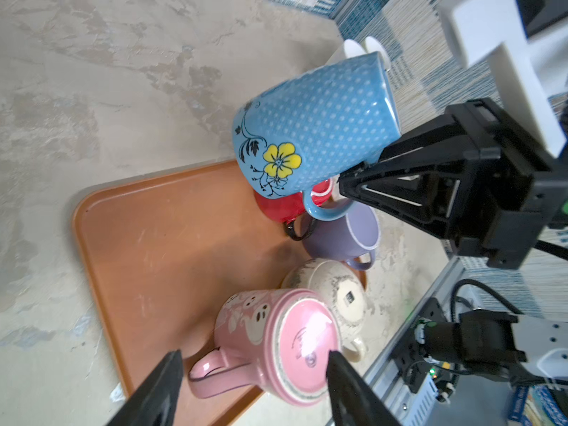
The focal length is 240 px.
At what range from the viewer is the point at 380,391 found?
1.349 ft

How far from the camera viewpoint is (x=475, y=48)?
123 mm

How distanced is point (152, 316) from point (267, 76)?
0.436 m

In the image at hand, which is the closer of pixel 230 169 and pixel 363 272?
pixel 230 169

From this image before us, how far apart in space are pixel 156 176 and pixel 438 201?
291 mm

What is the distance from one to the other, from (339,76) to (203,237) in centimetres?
22.8

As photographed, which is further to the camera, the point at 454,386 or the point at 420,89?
the point at 420,89

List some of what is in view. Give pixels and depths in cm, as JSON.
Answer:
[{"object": "upside-down pink mug", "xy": [282, 339], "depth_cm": 19.9}]

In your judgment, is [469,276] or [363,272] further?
[469,276]

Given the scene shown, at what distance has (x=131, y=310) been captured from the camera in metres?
0.232

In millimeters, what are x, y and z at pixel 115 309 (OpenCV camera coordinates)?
(-170, 91, 224)

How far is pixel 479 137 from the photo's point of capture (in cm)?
15.5

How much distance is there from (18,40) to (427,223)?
1.479 ft

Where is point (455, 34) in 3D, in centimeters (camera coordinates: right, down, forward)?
(8.1, -7.9, 12.3)

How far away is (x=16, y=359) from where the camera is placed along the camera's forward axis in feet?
0.579

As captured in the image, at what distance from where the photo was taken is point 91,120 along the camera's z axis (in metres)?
0.255

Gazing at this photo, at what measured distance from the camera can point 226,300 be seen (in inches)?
11.58

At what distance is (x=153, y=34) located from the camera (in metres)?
0.337
